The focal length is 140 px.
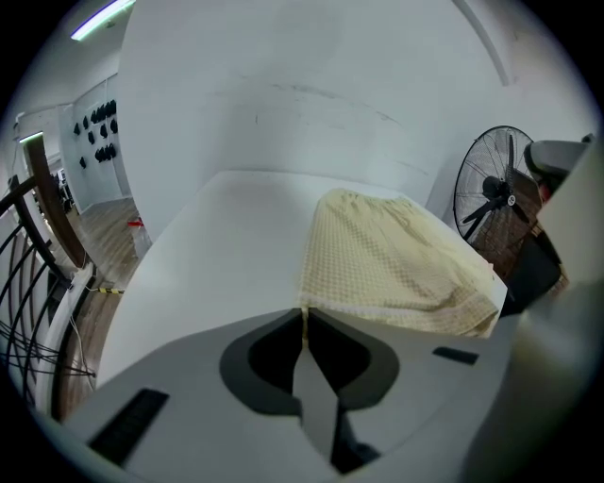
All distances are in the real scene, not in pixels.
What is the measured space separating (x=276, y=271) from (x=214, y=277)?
73 mm

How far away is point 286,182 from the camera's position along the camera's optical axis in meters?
0.40

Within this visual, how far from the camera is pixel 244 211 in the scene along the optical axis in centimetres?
25.3

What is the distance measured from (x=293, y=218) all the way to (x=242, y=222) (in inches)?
3.64

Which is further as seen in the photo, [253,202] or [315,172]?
[315,172]

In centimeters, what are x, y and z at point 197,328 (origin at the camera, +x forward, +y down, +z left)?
(10.2, 8.2, 9.8)

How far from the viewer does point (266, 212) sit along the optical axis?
0.26 metres

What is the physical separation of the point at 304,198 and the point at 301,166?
22.0cm

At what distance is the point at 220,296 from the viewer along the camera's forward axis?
0.429 ft

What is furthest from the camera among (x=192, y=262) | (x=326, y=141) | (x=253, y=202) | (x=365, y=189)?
(x=365, y=189)

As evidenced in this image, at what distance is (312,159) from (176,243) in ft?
1.55

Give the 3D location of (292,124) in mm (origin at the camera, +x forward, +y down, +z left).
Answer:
(379, -373, 36)

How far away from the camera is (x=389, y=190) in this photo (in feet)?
1.90

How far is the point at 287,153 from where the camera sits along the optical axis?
1.436 ft

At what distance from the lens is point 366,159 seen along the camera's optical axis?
49.7 centimetres

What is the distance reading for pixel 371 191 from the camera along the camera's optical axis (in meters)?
0.49
